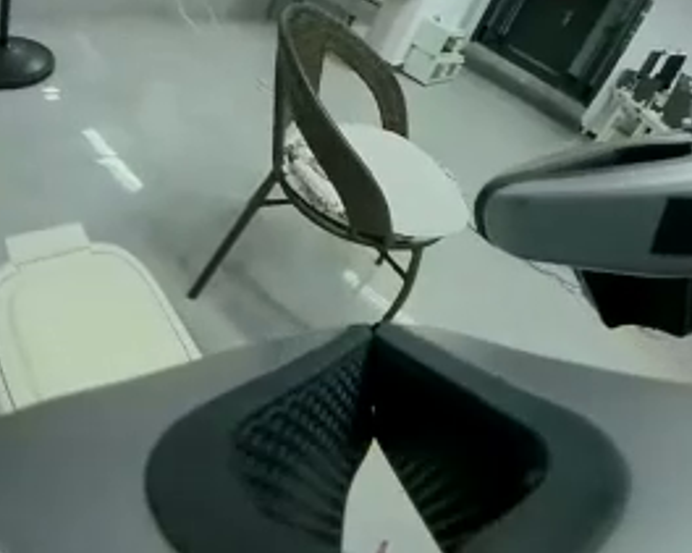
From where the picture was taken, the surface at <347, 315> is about 1.13m away.
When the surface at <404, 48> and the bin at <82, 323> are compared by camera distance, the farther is the surface at <404, 48>.
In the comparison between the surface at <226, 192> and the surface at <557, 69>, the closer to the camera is the surface at <226, 192>.
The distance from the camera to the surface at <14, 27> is 1.26m.
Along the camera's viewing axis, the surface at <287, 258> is 1.18m out.
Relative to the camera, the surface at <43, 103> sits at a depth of 1.12m.
